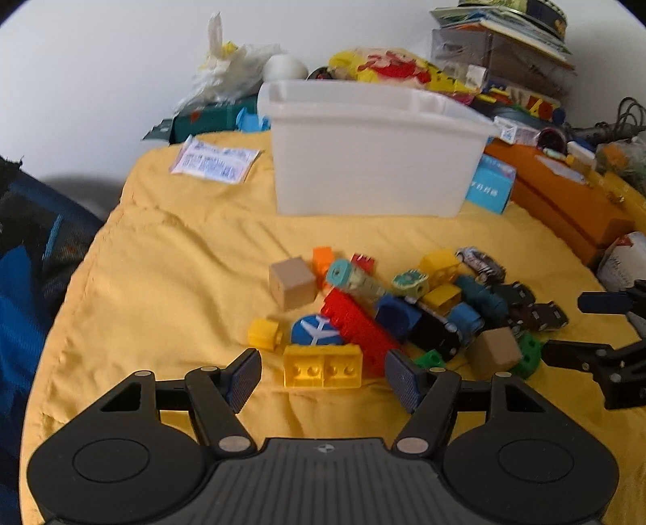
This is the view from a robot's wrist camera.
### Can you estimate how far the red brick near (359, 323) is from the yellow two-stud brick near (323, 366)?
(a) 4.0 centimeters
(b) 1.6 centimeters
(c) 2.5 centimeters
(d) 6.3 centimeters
(a)

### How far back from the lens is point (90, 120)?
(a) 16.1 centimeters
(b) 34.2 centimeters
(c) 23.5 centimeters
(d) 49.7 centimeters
(d)

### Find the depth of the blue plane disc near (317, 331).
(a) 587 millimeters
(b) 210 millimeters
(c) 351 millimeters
(b)

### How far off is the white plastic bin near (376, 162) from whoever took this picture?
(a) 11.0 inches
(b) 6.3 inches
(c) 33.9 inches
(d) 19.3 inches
(a)

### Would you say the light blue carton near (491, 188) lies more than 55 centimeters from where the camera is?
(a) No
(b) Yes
(a)

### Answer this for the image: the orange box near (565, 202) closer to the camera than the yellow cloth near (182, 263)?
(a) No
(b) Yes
(a)

